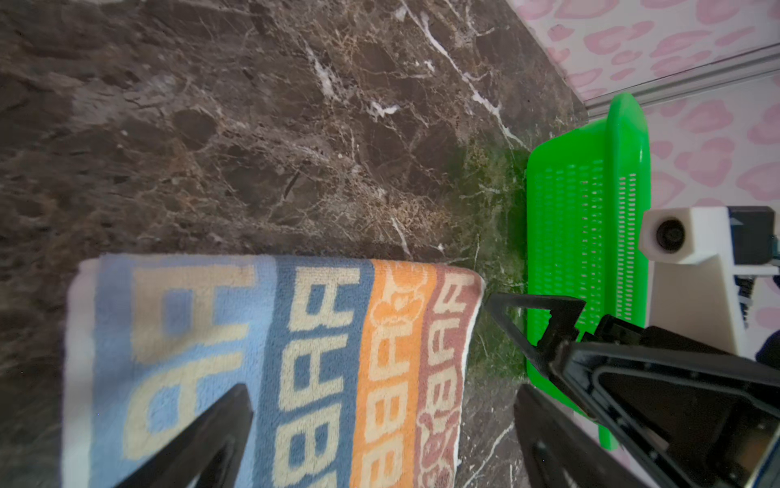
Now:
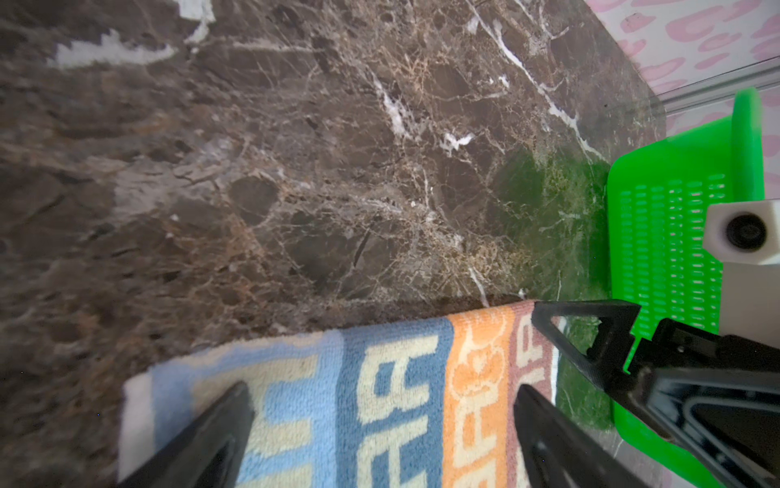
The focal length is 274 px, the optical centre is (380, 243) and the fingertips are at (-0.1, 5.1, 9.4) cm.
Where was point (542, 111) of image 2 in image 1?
[466, 96]
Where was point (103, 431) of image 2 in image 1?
[61, 292]
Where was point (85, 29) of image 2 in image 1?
out of view
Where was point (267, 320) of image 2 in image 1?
[205, 228]
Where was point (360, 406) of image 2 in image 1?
[291, 318]
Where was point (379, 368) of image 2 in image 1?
[311, 289]
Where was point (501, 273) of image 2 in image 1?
[422, 227]
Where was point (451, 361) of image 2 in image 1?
[375, 296]
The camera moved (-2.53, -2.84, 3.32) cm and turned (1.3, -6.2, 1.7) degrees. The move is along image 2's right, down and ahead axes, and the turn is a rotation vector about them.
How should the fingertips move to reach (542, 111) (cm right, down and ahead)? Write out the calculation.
In image 1: (466, 96)
Lens distortion: small
With the camera's turn undone = (466, 96) rotated by (-1.3, 6.2, -1.7) degrees = (494, 95)
Shift in x = 494 − 542 = -48 px
Pixels from centre = 494 − 380 = 114 px
Depth = (focal length × move right − pixels from centre × move ahead) ÷ shift = (274 × (-2.53) − 114 × 3.32) ÷ (-48) = (-693.22 − 378.48) ÷ (-48) = -1071.7 ÷ (-48) = 22.3 cm
Right of the camera ≈ 13.3 cm
Down from the camera ≈ -10.1 cm
Offset = (right, down, depth) − fingertips = (13.3, -10.1, 22.3) − (-0.1, 5.1, 9.4) = (13.4, -15.2, 12.9) cm
Is that point where the fingertips would close? no
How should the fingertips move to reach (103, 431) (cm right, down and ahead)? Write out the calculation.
In image 1: (61, 292)
Lens distortion: small
With the camera's turn undone = (61, 292) rotated by (-1.3, 6.2, -1.7) degrees = (124, 301)
Shift in y = 301 − 431 = -130 px
Pixels from centre = 301 − 243 = 58 px
Depth = (focal length × move down − pixels from centre × move ahead) ÷ shift = (274 × (-2.84) − 58 × 3.32) ÷ (-130) = (-778.16 − 192.56) ÷ (-130) = -970.72 ÷ (-130) = 7.5 cm
Right of the camera ≈ -7.6 cm
Down from the camera ≈ 4.8 cm
Offset = (right, down, depth) − fingertips = (-7.6, 4.8, 7.5) − (-0.1, 5.1, 9.4) = (-7.5, -0.3, -1.9) cm
Is that point where the fingertips would close? no
